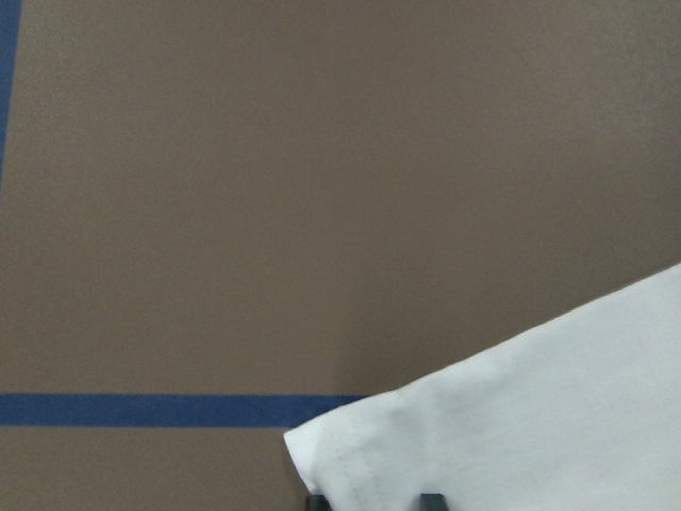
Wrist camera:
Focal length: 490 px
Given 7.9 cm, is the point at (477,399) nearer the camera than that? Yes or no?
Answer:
No.
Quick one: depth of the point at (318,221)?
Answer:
16.6 cm.
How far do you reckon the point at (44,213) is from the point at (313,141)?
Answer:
9.3 cm.
